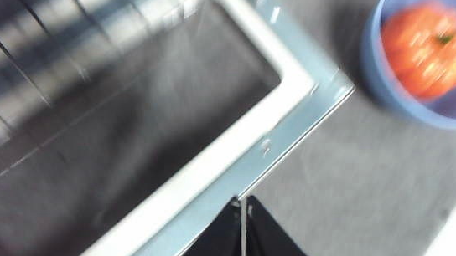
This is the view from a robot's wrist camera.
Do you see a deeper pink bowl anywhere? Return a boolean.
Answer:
False
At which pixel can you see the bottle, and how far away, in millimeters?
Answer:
I can't answer that: there isn't a bottle in the photo.
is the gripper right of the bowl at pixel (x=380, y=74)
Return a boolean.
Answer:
False
